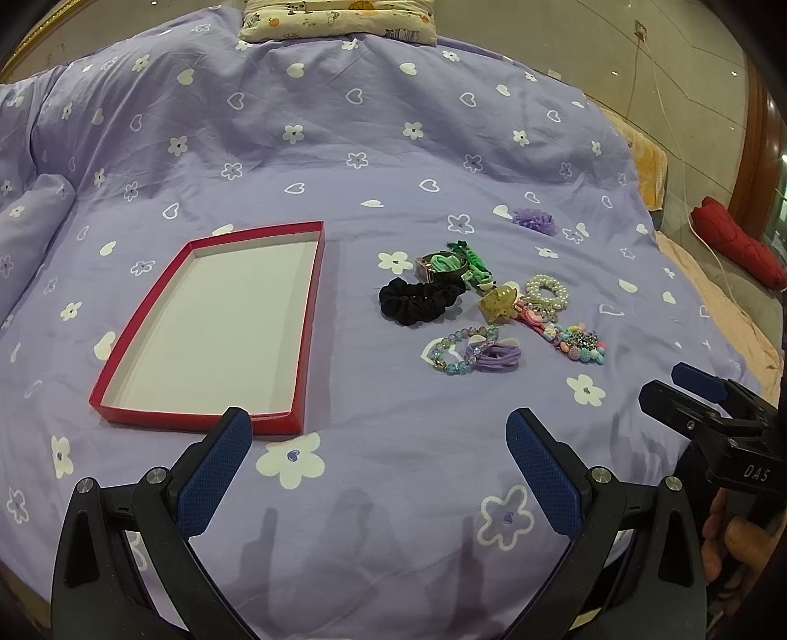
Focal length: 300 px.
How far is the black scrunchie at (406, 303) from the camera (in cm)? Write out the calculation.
Actual span ≈ 7.6 cm
Edges: (380, 303), (458, 297)
Span in the image = √((458 - 380)² + (303 - 297)²) = 78 px
Depth = focal length × actual span / span in the image = 300 × 7.6 / 78 = 29.2 cm
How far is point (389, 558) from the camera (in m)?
0.13
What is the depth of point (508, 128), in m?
0.53
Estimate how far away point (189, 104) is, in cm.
38.7
